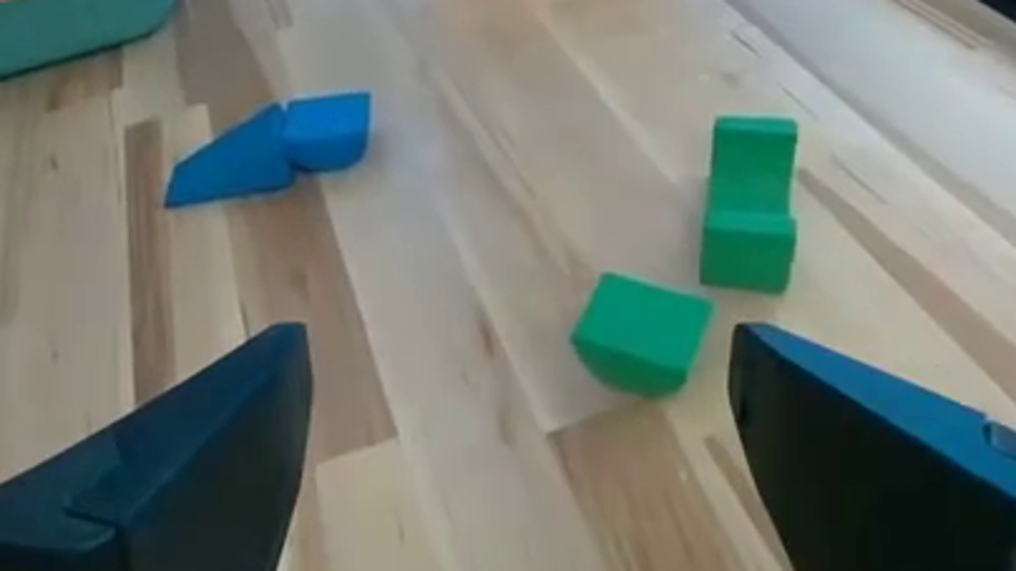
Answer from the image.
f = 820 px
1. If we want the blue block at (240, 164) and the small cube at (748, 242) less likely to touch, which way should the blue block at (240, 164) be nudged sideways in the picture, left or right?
left
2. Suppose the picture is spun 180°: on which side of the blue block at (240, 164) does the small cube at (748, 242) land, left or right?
left
